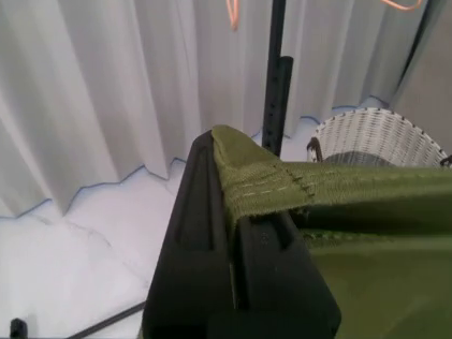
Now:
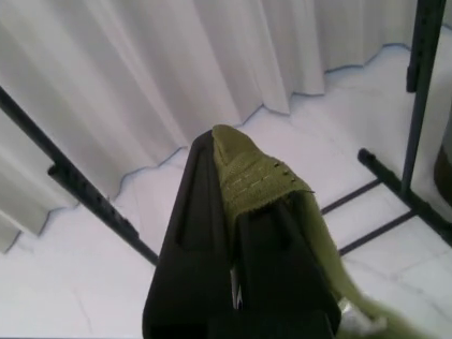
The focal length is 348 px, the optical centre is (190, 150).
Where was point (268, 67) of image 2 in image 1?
[150, 129]
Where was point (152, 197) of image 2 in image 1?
[0, 254]
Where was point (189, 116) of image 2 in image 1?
[60, 166]
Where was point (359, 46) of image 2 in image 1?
[240, 124]
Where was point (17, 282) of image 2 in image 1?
out of view
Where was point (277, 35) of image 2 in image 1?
[161, 100]
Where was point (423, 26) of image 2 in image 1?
[269, 119]
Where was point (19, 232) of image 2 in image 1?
out of view
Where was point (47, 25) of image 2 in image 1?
out of view
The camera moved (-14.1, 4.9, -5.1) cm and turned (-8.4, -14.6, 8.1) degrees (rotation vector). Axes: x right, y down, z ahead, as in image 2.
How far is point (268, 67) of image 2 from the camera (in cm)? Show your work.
Same point in image 1: (150, 129)
Lens distortion: small
Corrected for the turn = (150, 129) rotated by (8.4, 14.6, -8.1) degrees = (233, 76)
Disparity in x = 233 - 268 = -35 px
Pixels from centre = 233 - 190 = 43 px
Depth = (focal length · move right - pixels from centre · move ahead) / disparity = (348 · (-14.1) - 43 · (-5.1)) / (-35) = (-4906.8 - (-219.3)) / (-35) = -4687.5 / (-35) = 133.9 cm
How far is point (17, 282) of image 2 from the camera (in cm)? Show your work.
Same point in image 1: out of view, so can't triangulate
Depth ≈ 140.7 cm
